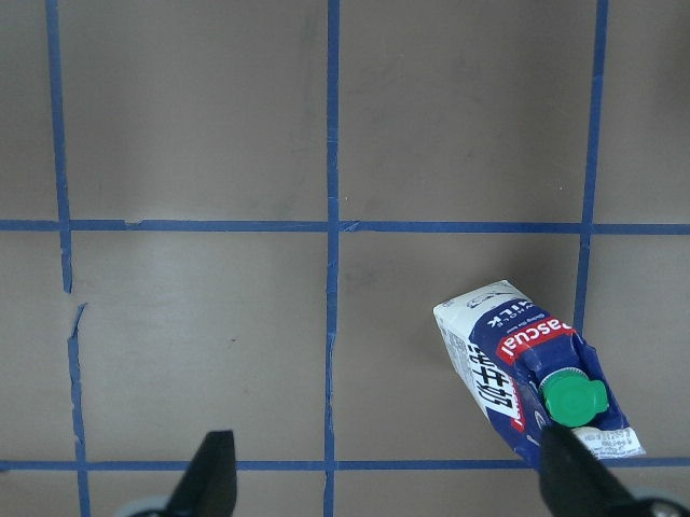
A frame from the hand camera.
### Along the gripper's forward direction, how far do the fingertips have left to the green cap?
12.9cm

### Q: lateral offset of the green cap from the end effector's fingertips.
12.0cm to the right

